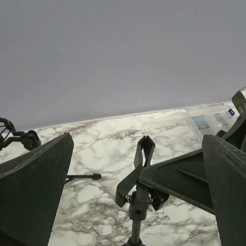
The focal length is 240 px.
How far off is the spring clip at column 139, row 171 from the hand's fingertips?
111 millimetres
